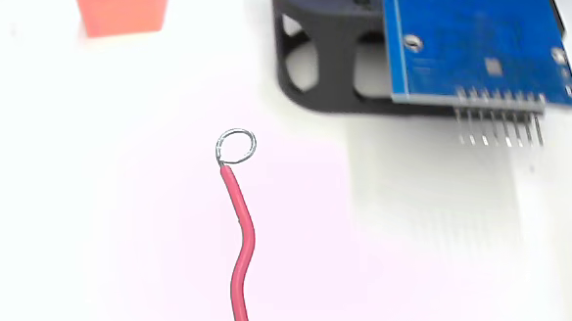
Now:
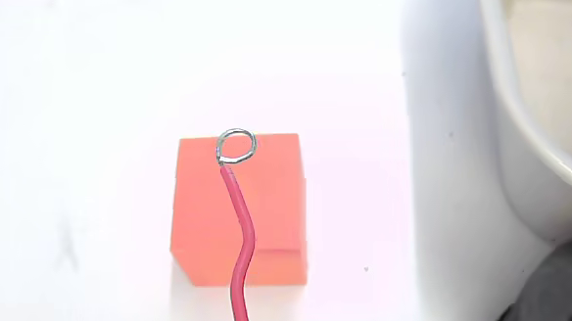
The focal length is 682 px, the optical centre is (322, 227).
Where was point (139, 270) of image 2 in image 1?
[67, 38]
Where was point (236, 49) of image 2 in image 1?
out of view
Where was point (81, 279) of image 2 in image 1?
[28, 47]
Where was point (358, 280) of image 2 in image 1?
[209, 33]
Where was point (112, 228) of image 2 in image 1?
[54, 20]
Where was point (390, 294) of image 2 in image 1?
[229, 40]
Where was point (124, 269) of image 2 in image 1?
[57, 39]
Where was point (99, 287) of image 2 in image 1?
[39, 49]
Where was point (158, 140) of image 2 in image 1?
out of view
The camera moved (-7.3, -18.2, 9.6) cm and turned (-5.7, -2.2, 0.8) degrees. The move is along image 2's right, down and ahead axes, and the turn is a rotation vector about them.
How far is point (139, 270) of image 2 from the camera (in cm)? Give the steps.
Match in image 1: (67, 38)
Lens distortion: too large to triangulate
Depth by eye ~ 29.6 cm
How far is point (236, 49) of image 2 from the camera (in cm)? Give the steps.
Match in image 1: out of view, so can't triangulate
Depth by eye ~ 34.6 cm
